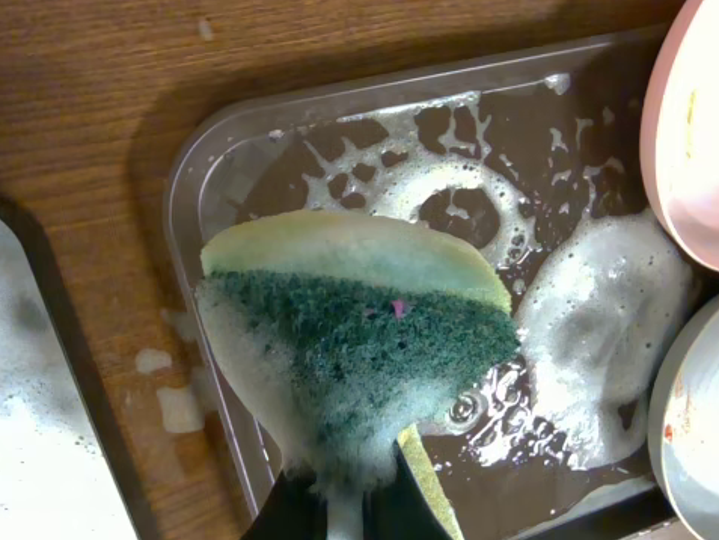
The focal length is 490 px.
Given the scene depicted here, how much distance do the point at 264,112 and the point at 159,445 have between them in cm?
16.7

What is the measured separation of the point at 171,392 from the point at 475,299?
19.3cm

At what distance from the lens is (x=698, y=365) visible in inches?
12.08

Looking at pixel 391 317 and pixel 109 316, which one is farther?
pixel 109 316

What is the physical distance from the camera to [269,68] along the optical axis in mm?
211

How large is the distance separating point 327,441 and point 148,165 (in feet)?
0.568

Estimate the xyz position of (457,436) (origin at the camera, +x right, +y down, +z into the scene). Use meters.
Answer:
(0.055, 0.095, 0.278)

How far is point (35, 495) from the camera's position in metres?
0.223

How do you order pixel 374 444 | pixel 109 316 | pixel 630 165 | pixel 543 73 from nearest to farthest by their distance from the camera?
pixel 374 444 < pixel 109 316 < pixel 543 73 < pixel 630 165

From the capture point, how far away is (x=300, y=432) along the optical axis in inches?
2.98

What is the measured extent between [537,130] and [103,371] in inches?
9.43

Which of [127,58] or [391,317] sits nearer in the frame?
[391,317]

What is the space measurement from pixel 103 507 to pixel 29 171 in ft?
0.526

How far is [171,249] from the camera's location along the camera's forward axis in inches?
7.98

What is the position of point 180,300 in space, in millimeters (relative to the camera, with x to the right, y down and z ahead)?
(-83, 14, 224)

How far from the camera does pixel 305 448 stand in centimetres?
7.5

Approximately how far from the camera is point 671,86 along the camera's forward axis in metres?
0.221

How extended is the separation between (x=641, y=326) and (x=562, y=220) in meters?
0.091

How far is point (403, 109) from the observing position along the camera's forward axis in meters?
0.227

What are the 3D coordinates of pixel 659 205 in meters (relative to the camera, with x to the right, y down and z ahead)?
(0.154, -0.033, 0.252)

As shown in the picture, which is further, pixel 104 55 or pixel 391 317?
pixel 104 55

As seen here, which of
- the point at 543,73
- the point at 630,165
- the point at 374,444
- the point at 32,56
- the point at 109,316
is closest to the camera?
the point at 374,444

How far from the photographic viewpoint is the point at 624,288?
28.5 cm
